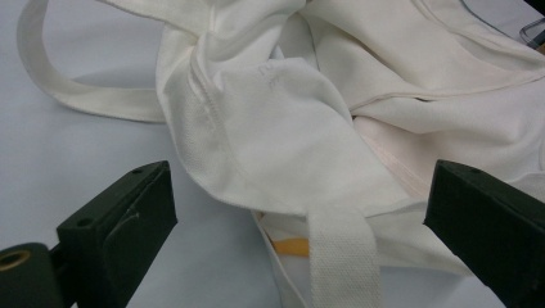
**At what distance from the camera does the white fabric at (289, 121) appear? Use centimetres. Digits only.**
16.3

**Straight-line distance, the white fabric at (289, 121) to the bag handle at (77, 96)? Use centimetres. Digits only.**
14.5

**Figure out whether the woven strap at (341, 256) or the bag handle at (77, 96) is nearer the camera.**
woven strap

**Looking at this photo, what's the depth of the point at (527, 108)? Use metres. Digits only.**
0.171

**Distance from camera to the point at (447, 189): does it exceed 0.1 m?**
No.

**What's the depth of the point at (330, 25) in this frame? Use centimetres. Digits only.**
24.3

